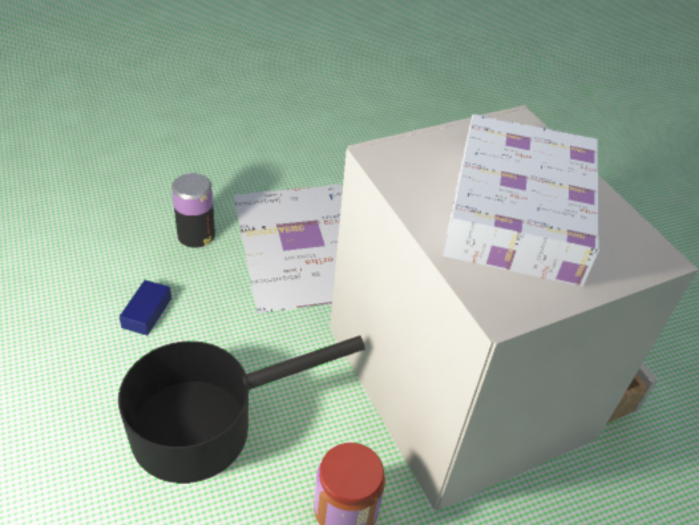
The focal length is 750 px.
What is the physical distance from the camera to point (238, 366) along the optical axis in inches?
40.64

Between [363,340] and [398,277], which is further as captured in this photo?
[363,340]

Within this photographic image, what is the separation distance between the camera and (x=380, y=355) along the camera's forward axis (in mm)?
1032

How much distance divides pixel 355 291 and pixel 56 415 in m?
0.46

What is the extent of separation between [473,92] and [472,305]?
105.9 centimetres

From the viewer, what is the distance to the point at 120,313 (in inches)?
47.11

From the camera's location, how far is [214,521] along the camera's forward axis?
3.187ft

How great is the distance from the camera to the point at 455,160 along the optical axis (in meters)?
0.95

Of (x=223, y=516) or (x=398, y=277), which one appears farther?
(x=223, y=516)

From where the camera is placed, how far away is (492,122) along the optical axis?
909mm

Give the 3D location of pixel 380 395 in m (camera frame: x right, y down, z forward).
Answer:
(0.045, 0.191, 1.074)

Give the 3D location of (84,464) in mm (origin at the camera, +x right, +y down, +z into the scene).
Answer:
(-358, 272, 1013)

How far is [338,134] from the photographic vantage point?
1571 millimetres

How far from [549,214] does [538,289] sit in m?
0.08

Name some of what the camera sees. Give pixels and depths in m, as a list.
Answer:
- can [193, 210]: 1.240 m
- block [145, 307]: 1.170 m
- box [526, 201]: 0.810 m

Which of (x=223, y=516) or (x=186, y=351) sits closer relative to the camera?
(x=223, y=516)

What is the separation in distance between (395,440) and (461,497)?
0.400 ft

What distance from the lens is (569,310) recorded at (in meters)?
0.78
